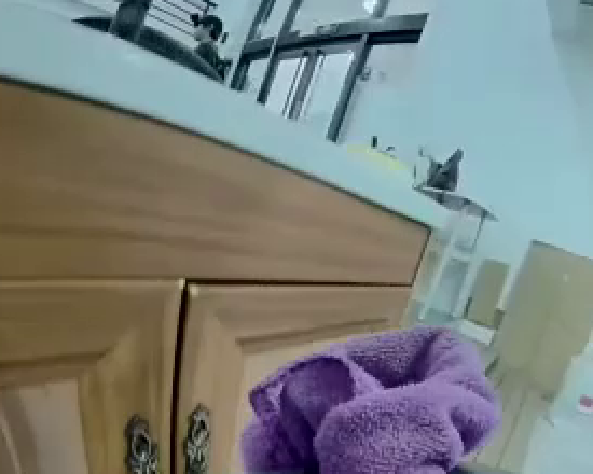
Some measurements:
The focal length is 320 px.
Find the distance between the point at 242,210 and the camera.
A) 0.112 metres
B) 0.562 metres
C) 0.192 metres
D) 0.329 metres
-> C) 0.192 metres
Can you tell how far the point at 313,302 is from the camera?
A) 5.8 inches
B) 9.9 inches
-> B) 9.9 inches
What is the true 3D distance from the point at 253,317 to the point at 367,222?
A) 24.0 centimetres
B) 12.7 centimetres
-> B) 12.7 centimetres
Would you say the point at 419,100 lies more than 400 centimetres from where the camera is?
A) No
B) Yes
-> A) No
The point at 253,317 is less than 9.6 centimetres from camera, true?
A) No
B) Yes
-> A) No
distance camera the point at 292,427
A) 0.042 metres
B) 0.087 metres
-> B) 0.087 metres
